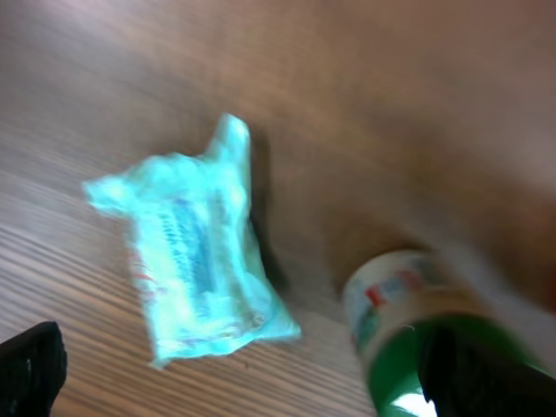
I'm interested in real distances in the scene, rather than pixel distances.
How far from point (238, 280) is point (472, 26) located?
166 millimetres

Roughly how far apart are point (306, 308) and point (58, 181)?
164 millimetres

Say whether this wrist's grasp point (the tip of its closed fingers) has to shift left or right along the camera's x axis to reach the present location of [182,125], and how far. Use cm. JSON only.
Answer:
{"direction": "left", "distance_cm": 4.1}

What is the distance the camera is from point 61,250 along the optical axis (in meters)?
0.216

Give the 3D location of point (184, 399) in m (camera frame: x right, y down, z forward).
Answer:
(-0.066, 0.134, 0.258)

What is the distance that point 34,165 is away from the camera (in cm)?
19.7

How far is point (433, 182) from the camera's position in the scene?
209 millimetres

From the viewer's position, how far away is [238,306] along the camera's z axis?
0.645 ft

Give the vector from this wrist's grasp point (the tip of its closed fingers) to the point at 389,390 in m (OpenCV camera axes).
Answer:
(0.052, 0.037, 0.054)

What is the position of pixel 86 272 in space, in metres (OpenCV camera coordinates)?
(-0.118, 0.040, 0.221)

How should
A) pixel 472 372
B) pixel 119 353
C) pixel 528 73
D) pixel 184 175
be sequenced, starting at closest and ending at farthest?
pixel 472 372 → pixel 184 175 → pixel 528 73 → pixel 119 353

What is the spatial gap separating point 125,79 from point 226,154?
69mm

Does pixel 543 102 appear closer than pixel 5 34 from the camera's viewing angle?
No

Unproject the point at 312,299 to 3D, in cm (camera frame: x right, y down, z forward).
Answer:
(2.0, 5.6, 23.2)

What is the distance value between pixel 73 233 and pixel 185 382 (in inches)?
4.98

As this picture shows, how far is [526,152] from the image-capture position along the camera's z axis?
205 millimetres

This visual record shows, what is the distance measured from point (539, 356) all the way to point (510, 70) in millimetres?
180

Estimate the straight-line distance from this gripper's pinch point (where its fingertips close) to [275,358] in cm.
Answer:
16.6

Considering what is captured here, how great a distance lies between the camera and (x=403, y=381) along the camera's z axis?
0.146 meters

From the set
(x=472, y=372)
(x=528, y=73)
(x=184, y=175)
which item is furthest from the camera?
(x=528, y=73)

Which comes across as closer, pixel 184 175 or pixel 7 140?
pixel 184 175

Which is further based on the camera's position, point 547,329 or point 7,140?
point 547,329

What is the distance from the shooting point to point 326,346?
245 mm

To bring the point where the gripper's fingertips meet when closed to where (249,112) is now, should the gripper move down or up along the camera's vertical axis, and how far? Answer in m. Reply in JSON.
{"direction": "up", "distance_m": 0.083}

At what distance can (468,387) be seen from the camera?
8.2cm

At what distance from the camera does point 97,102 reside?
7.39 inches

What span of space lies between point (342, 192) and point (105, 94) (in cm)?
13.5
